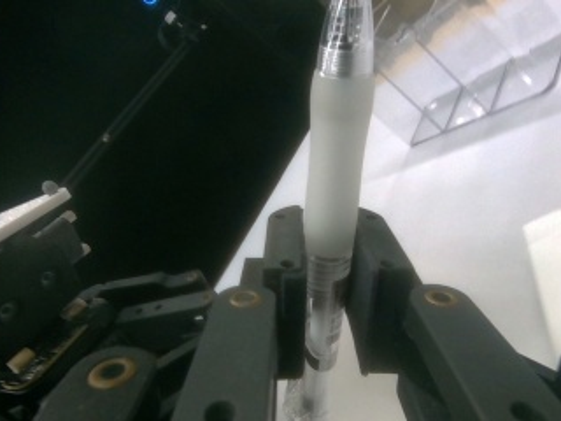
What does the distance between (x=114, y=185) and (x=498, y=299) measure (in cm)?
131.7

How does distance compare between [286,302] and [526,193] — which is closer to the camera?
[286,302]

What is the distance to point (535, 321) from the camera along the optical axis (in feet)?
0.519

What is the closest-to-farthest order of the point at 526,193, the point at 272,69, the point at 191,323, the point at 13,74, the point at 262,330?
1. the point at 262,330
2. the point at 191,323
3. the point at 526,193
4. the point at 13,74
5. the point at 272,69

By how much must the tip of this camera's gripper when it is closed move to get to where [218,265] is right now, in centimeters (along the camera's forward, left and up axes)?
(130.4, 24.1, -19.8)

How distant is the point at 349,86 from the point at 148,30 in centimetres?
154.9

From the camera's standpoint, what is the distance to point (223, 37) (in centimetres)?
147.8

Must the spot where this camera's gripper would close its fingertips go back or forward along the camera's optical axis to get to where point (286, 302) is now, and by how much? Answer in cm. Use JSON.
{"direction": "back", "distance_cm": 3.8}

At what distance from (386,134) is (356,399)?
0.279 meters

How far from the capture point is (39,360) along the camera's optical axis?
15.5 centimetres

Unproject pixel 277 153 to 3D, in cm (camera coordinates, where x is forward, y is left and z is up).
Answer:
(153.0, 1.0, 22.8)

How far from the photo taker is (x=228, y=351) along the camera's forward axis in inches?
2.20

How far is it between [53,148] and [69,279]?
1.273 meters

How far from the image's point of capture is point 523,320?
0.535 feet

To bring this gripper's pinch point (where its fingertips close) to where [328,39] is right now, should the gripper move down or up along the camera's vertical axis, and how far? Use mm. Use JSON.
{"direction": "up", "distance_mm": 37}

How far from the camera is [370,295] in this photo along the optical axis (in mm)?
75

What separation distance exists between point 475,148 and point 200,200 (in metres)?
1.224

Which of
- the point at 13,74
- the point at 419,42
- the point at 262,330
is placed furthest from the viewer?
the point at 13,74

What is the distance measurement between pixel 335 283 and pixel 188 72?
149.2 centimetres

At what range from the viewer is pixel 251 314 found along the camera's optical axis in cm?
6.4

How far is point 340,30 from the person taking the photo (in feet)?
0.213

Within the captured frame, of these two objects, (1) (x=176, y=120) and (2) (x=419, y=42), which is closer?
(2) (x=419, y=42)

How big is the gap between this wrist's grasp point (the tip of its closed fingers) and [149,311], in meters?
0.095

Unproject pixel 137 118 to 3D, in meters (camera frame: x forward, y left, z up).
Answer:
(1.357, 0.505, 0.326)

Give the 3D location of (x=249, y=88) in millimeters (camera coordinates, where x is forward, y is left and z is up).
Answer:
(1507, 121, 481)

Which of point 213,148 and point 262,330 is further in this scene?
point 213,148

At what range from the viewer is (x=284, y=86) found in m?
1.553
